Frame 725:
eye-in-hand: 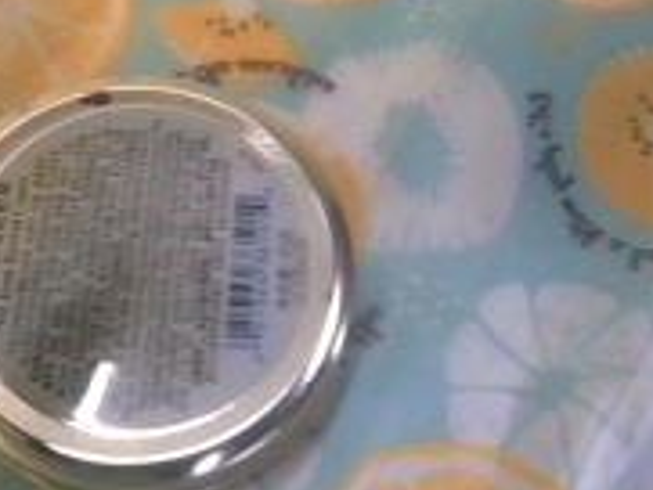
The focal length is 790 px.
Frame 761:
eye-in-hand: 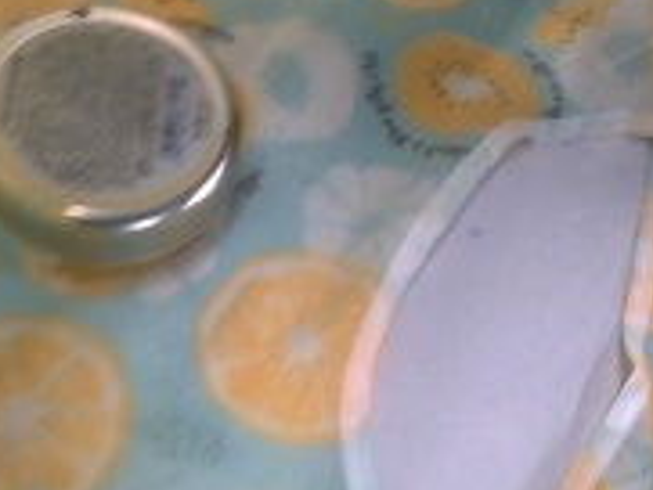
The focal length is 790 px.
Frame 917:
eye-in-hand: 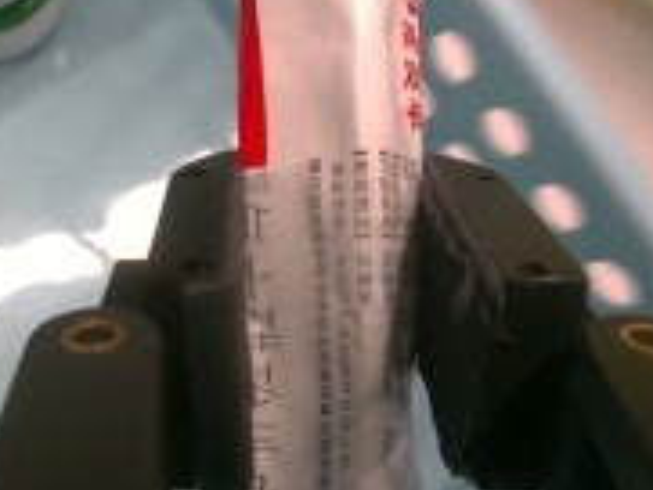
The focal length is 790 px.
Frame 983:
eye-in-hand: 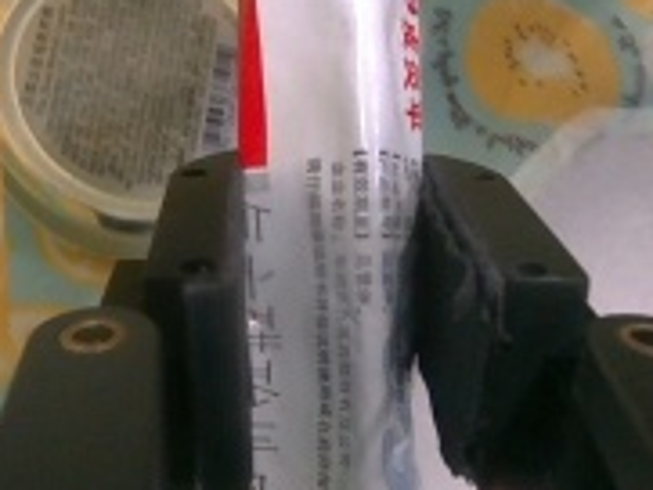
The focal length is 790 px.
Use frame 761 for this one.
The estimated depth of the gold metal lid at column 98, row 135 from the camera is 18.6 cm.
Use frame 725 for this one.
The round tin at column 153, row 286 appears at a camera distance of 11.9 cm.
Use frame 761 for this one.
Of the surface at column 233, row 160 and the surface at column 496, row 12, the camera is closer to the surface at column 233, row 160.
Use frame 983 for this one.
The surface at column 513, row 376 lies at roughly 7.7 cm from the camera.
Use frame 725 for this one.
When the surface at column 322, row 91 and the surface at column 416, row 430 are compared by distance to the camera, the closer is the surface at column 416, row 430.
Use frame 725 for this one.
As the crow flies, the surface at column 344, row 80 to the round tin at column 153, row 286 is 6.9 cm.
